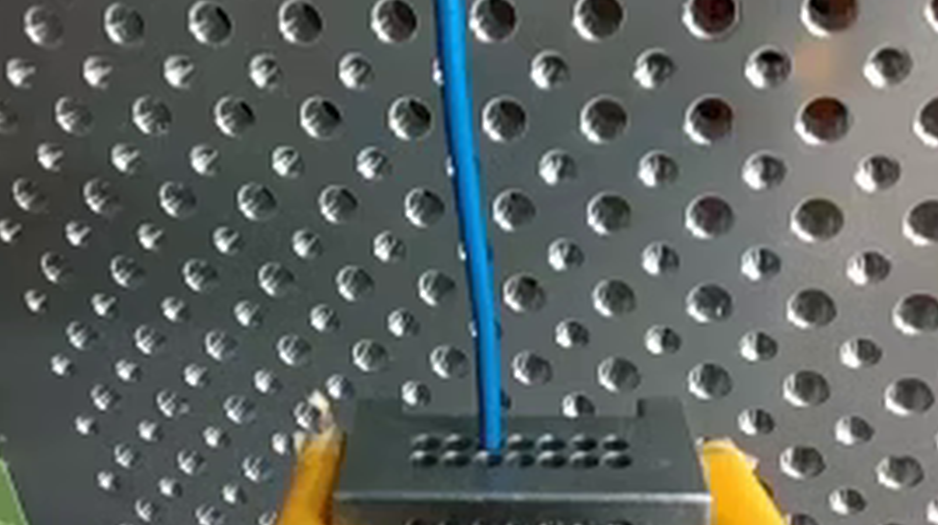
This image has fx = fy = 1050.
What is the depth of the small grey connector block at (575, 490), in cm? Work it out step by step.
True size ≈ 4.0 cm
Edges: (337, 490), (705, 490)
Apparent size = 705 - 337 = 368 px
Depth = focal length · true size / apparent size = 1050 · 4.0 / 368 = 11.4 cm
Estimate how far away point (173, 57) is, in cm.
22.2
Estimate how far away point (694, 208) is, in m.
0.210
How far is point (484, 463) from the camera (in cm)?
12.1
